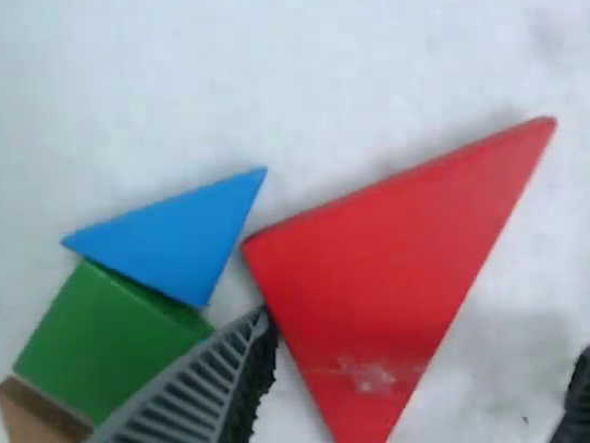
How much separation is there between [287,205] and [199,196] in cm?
2.0

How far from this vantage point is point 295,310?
0.364 ft

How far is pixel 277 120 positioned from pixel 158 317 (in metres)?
0.051

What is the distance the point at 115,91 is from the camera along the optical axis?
0.351 feet

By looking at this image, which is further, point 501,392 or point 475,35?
point 501,392

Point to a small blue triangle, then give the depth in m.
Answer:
(173, 240), 0.109 m

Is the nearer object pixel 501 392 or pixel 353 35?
pixel 353 35

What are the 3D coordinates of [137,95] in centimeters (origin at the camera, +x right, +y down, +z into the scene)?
(-3.4, -2.7, 10.7)

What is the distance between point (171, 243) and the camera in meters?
0.109

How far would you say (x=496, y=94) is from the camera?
0.344 ft

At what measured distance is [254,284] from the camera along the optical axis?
119 millimetres

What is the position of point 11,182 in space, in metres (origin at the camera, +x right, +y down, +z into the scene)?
(-0.064, -0.009, 0.113)

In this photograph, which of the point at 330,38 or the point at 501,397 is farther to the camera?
the point at 501,397

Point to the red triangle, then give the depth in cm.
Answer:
[390,288], 10.9 cm

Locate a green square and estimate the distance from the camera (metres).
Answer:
(101, 337), 0.111 metres

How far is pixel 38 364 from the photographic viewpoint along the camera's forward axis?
4.49 inches

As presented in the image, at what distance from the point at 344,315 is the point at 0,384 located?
8.6 cm

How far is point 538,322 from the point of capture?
11.9 centimetres

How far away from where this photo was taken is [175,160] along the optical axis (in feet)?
0.362

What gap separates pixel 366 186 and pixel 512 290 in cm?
4.4
